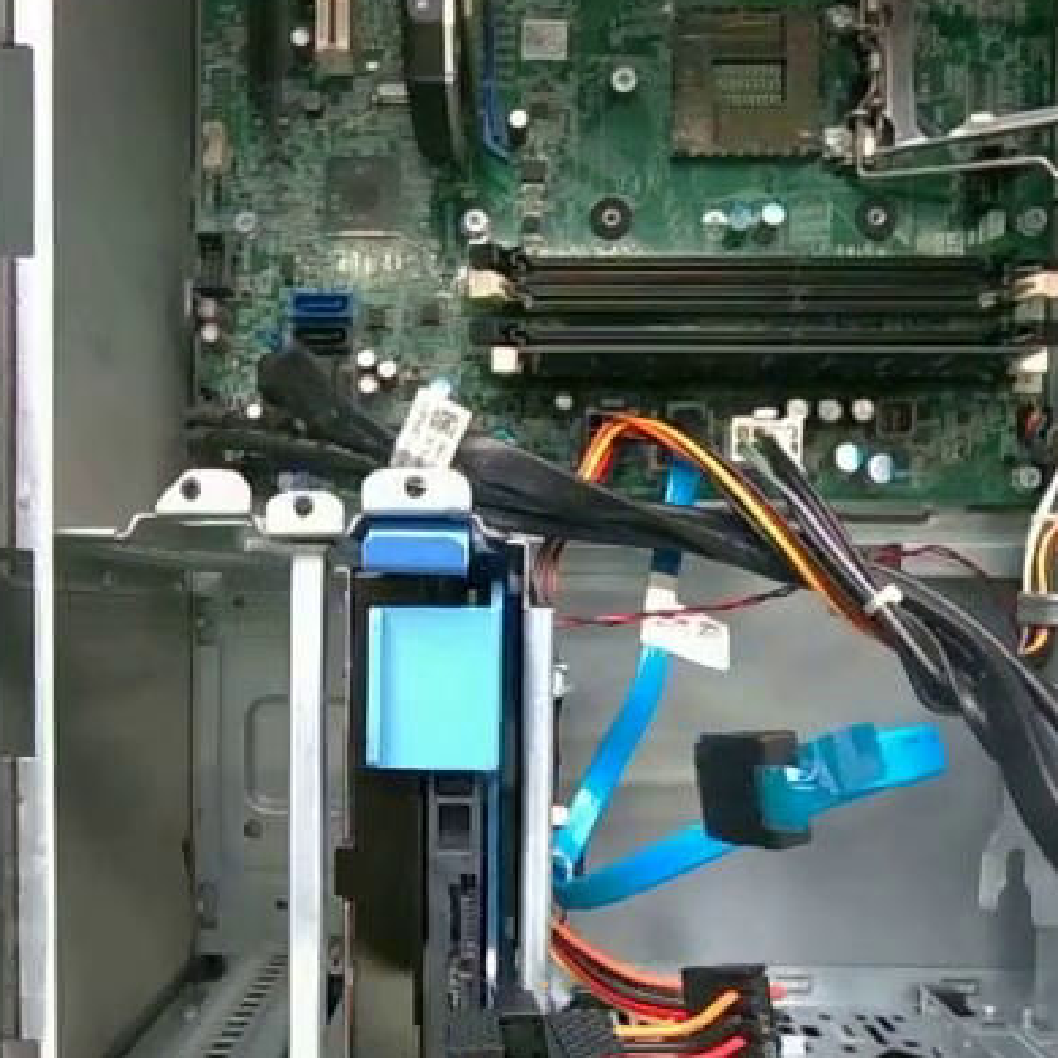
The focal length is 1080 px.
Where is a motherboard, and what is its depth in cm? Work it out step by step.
Pixel: (554, 202)
Endpoints: (200, 232), (1051, 248)
Size in the image = sqrt((1051 - 200)**2 + (248 - 232)**2) = 851 px
Real size ~ 24.1 cm
Distance = focal length * real size / size in the image = 1080 * 24.1 / 851 = 30.6 cm
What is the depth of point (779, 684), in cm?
32.6
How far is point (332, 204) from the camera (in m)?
0.309
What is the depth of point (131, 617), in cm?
27.3
